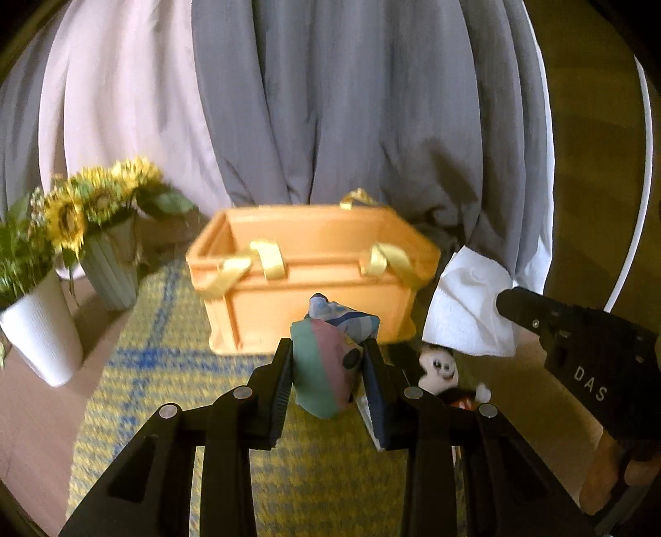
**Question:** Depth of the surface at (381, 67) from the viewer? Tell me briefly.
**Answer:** Roughly 0.354 m from the viewpoint.

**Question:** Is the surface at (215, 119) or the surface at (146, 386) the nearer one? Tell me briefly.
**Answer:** The surface at (146, 386) is nearer.

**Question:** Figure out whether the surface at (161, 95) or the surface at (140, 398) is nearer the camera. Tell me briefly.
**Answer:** Pretty sure it's the surface at (140, 398).

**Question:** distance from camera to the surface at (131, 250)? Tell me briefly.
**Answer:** I'd say 0.343 m.

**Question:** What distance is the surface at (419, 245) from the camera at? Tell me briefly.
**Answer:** Maybe 0.315 m.

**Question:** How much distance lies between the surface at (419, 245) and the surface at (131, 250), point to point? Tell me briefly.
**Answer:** About 0.462 m.

